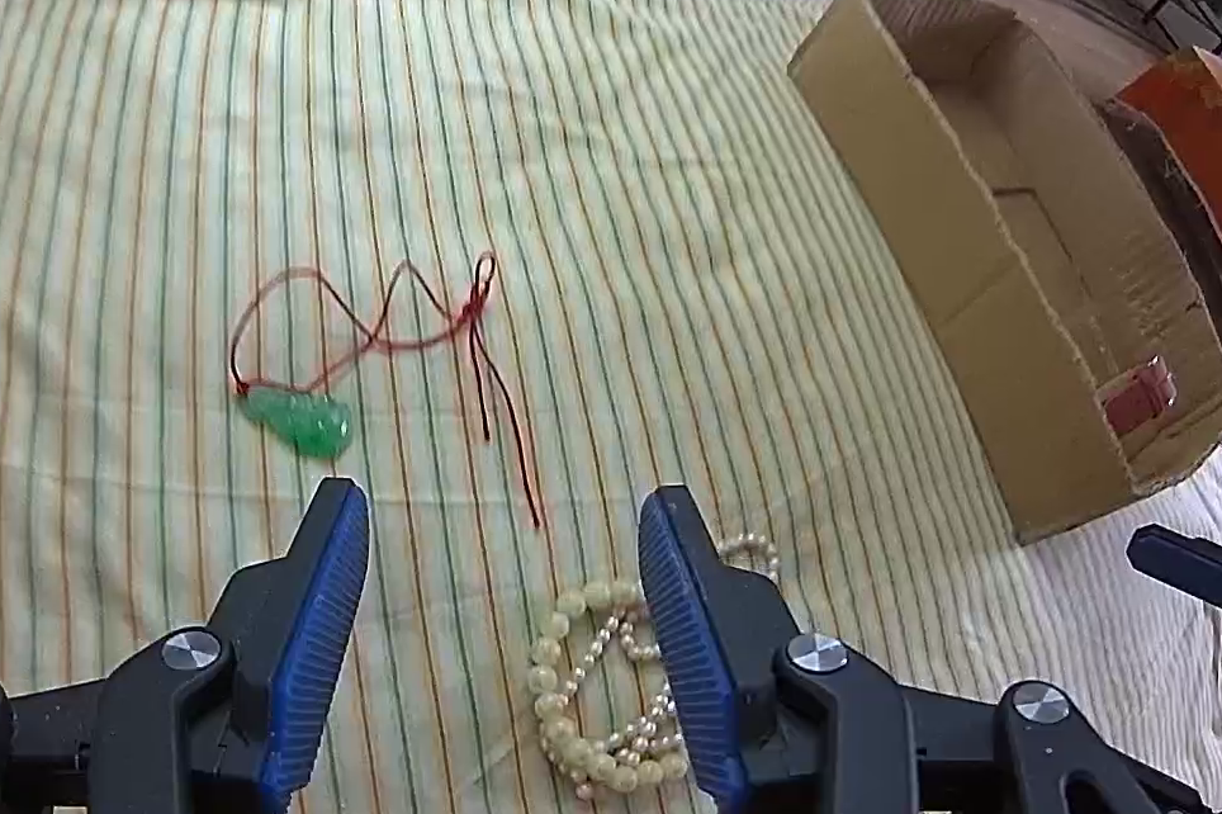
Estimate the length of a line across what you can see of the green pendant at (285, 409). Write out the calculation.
Physical size ≈ 3.1 cm
Edges: (249, 390), (347, 443)
Size in the image = √((347 − 249)² + (443 − 390)²) = 111 px
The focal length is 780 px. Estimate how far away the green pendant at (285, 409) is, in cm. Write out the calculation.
Distance = focal length × physical size ÷ size in the image = 780 × 3.1 ÷ 111 = 21.8 cm
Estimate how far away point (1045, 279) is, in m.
0.335
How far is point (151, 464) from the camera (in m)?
0.186
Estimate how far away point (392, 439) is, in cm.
20.9
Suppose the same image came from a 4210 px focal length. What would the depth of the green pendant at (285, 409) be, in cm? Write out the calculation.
Distance = focal length × physical size ÷ size in the image = 4210 × 3.1 ÷ 111 = 117.6 cm
